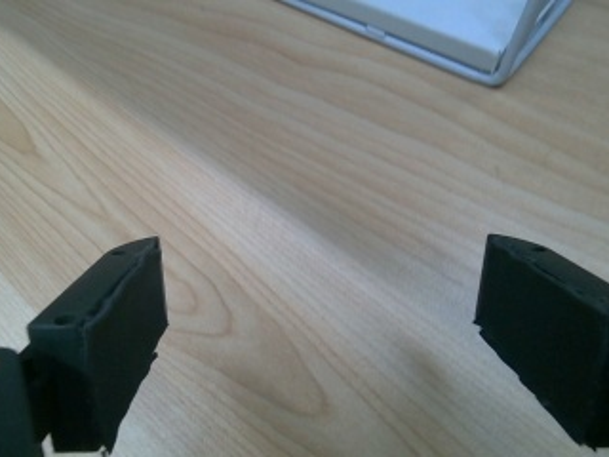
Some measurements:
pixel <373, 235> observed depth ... 14.5 centimetres.
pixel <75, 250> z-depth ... 14.7 centimetres.
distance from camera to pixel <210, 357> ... 12.7 centimetres.
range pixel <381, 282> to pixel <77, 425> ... 9.6 centimetres.
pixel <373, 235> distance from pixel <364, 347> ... 3.9 centimetres.
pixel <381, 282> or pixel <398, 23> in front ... Pixel <381, 282>.
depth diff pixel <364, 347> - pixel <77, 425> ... 6.3 centimetres.
